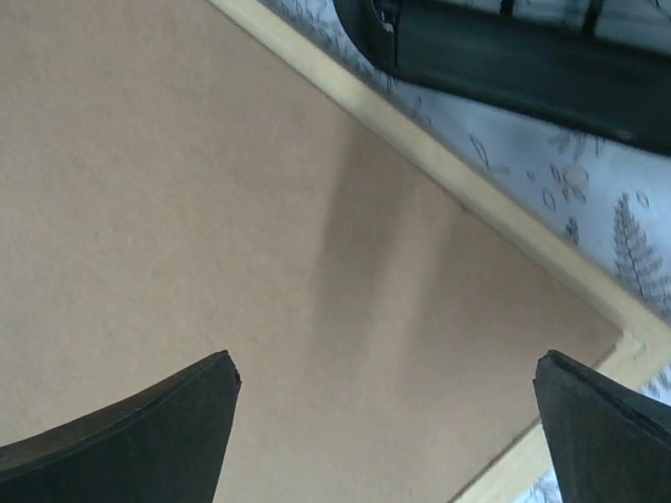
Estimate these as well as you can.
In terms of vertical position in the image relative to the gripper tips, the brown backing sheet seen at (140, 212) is further up.
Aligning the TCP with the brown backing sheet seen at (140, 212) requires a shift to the left.
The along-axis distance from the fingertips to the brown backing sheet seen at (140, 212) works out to 9.5 centimetres.
